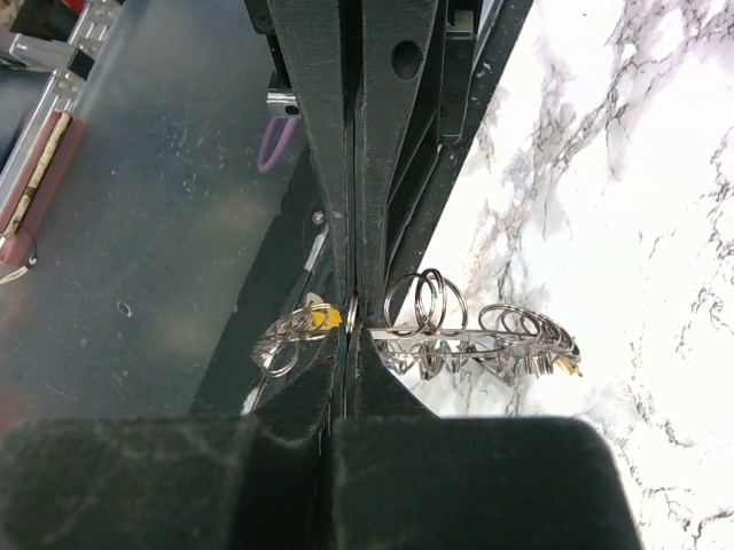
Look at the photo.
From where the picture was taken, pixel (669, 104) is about 0.332 m away.
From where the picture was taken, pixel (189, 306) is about 0.452 m away.
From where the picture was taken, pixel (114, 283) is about 0.497 m away.
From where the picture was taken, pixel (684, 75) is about 0.333 m away.
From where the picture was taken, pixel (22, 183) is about 0.529 m away.
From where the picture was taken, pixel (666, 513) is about 0.279 m away.
